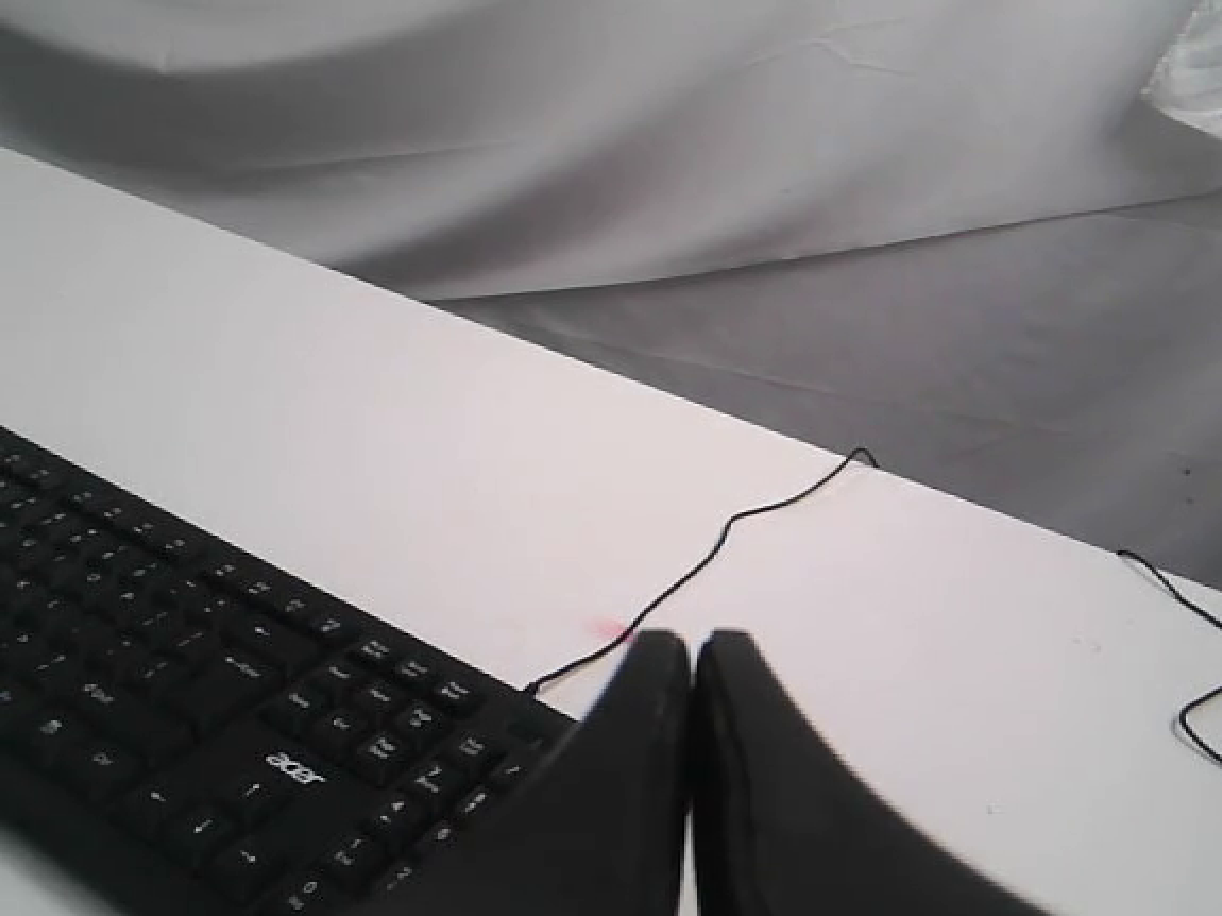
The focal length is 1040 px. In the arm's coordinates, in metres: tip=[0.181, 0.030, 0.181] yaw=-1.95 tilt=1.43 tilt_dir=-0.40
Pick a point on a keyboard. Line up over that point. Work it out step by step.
Keyboard: at (192, 681)
Going straight down, the gripper lands: below the image
Offset right in the image ≈ -0.141 m
Offset up in the image ≈ 0.204 m
Image right, in the arm's axes = (cos(yaw), sin(yaw)) = (cos(-1.95), sin(-1.95)) = (-0.370, -0.929)
Image up, in the arm's axes = (-sin(yaw), cos(yaw)) = (0.929, -0.370)
Move = offset right × image right + offset up × image up = -0.141 × (-0.370, -0.929) + 0.204 × (0.929, -0.370) = (0.242, 0.056) m
Goal = tip + move = (0.181, 0.030) + (0.242, 0.056) = (0.423, 0.086) m
Distance to move = √(0.242² + 0.056²) = 0.248 m
Already lined up (within 0.02 m)? 0.248 ≥ 0.02, so no
